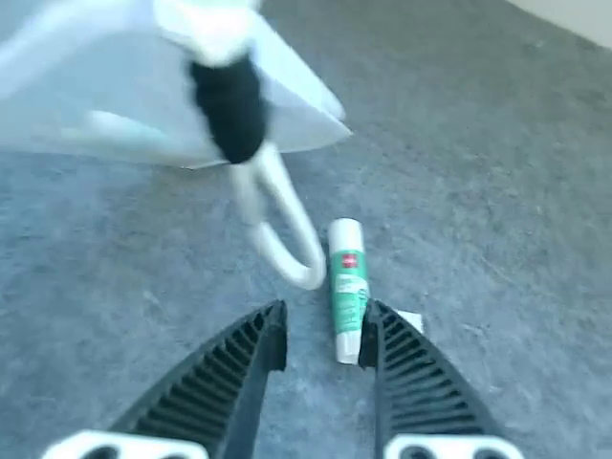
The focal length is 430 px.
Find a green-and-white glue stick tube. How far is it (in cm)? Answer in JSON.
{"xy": [346, 283], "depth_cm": 23.5}
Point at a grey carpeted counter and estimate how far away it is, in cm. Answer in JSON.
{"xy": [497, 191], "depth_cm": 28.1}
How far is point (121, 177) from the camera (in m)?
0.300
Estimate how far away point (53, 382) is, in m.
0.227
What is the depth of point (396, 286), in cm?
24.9
